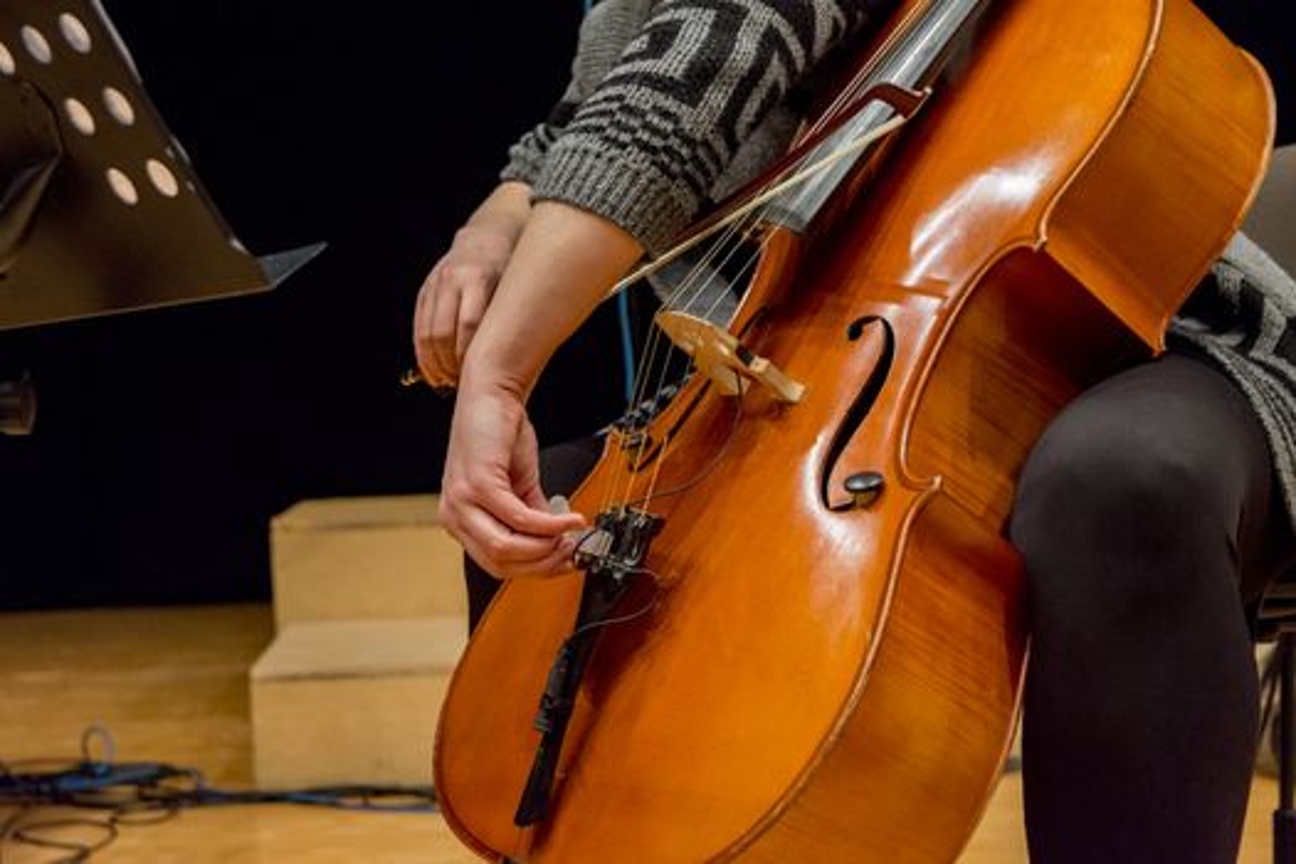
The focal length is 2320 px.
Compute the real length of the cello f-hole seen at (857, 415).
It's 13.0 centimeters long.
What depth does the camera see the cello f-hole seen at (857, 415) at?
I'd say 151.9 centimeters.
